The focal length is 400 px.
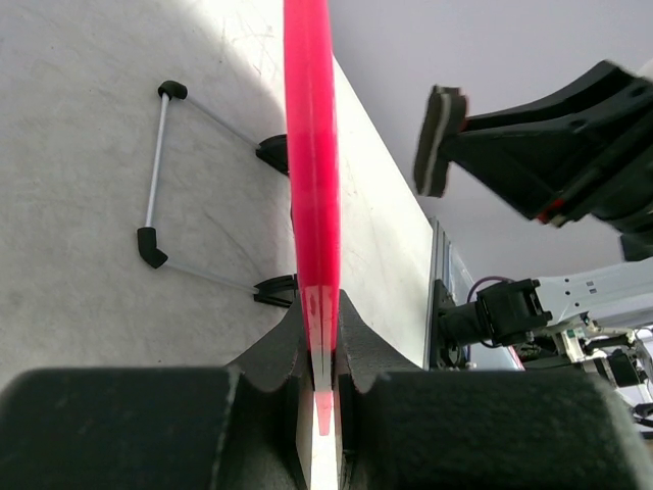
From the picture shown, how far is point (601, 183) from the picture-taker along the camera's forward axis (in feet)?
0.824

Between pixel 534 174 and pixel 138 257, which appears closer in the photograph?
pixel 138 257

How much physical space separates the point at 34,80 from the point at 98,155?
5.0cm

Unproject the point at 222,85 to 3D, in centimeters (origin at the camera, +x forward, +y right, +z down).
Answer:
(37.8, -10.1, -15.8)

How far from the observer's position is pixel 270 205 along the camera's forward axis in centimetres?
37.4

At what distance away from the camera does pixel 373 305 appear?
1.566 feet

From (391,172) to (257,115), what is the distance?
37.6cm

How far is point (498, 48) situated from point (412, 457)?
0.783m

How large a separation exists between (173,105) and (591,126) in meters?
0.291

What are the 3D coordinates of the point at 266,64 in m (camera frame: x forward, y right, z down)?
(0.468, -0.073, -0.219)

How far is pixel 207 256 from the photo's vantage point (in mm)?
286

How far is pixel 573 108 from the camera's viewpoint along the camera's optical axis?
0.268 meters

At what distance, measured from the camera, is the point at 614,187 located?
25.0 centimetres

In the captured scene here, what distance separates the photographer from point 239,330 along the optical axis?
286 mm

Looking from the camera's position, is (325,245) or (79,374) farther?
(325,245)

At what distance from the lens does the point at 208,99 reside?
13.86 inches

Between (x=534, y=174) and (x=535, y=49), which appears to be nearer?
(x=534, y=174)

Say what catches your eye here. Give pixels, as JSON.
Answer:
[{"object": "wire stand", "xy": [156, 174]}]
